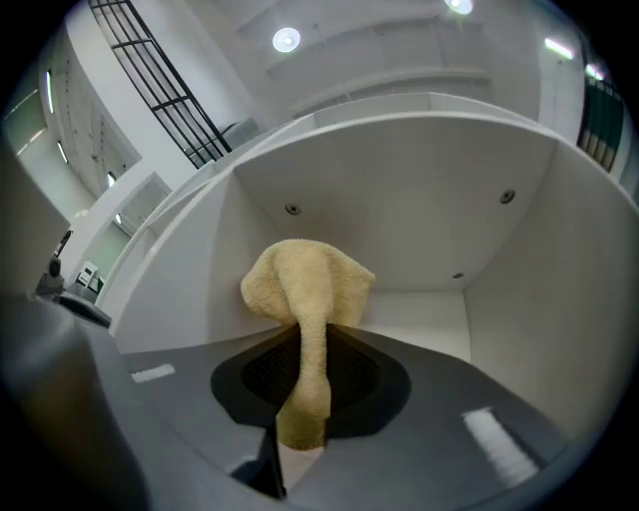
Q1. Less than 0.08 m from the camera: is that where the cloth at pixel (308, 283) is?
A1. no

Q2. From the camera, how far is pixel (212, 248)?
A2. 0.097 m

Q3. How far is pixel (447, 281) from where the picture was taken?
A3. 0.177 m

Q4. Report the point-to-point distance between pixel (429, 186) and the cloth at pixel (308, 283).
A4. 0.111 m

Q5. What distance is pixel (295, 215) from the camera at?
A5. 0.143 m

